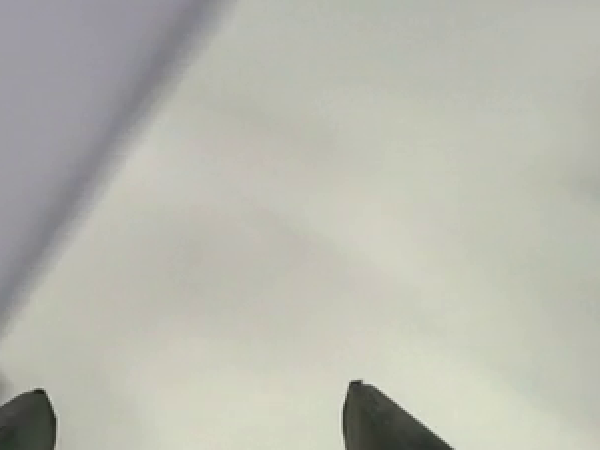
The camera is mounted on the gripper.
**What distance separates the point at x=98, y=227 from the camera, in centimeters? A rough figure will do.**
Roughly 63 cm.

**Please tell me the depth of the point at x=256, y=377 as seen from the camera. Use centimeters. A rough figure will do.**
Somewhere near 46 cm.

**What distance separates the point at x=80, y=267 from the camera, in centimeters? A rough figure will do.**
The camera is 62 cm from the point at x=80, y=267.

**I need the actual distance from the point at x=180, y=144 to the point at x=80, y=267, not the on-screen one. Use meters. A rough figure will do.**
My estimate is 0.13 m.

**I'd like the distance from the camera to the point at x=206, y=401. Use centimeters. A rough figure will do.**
The point at x=206, y=401 sits about 48 cm away.

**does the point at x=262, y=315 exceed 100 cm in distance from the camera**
nope

